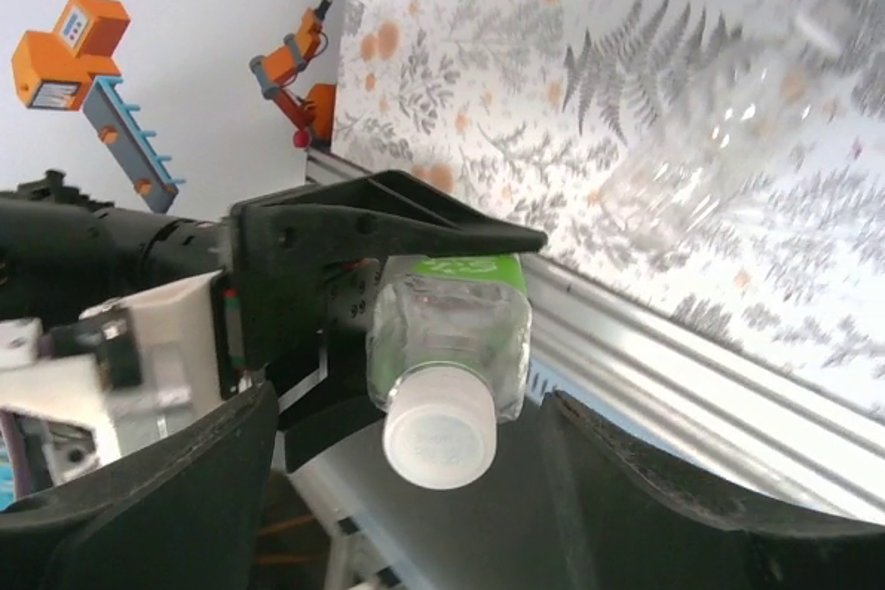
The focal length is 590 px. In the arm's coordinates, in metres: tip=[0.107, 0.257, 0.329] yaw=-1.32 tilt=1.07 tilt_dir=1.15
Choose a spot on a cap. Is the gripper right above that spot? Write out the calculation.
Cap: at (441, 442)
Going straight down, the gripper lands at: (449, 386)
Gap right in the image ≈ 0.000 m
Gap up in the image ≈ -0.016 m
Image right, in the arm's axes = (cos(yaw), sin(yaw)) = (cos(-1.32), sin(-1.32)) = (0.248, -0.969)
Image up, in the arm's axes = (-sin(yaw), cos(yaw)) = (0.969, 0.248)
Move = gap right × image right + gap up × image up = 0.000 × (0.248, -0.969) + (-0.016) × (0.969, 0.248) = (-0.016, -0.004) m
New position = tip + move = (0.107, 0.257) + (-0.016, -0.004) = (0.091, 0.253) m
Distance to move = √((-0.016)² + (-0.004)²) = 0.016 m
Lined up (within 0.02 m)? 0.016 < 0.02, so yes
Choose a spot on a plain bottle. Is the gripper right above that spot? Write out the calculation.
Plain bottle: at (709, 133)
Going straight down, the gripper lands at: (449, 386)
Gap right in the image ≈ -0.108 m (measured parallel to the ground, though from here the point appears right of the landing spot)
Gap up in the image ≈ 0.072 m
Image right, in the arm's axes = (cos(yaw), sin(yaw)) = (cos(-1.32), sin(-1.32)) = (0.248, -0.969)
Image up, in the arm's axes = (-sin(yaw), cos(yaw)) = (0.969, 0.248)
Move = gap right × image right + gap up × image up = -0.108 × (0.248, -0.969) + 0.072 × (0.969, 0.248) = (0.043, 0.123) m
New position = tip + move = (0.107, 0.257) + (0.043, 0.123) = (0.150, 0.380) m
Distance to move = √(0.043² + 0.123²) = 0.130 m
Lined up (within 0.02 m)? 0.130 ≥ 0.02, so no
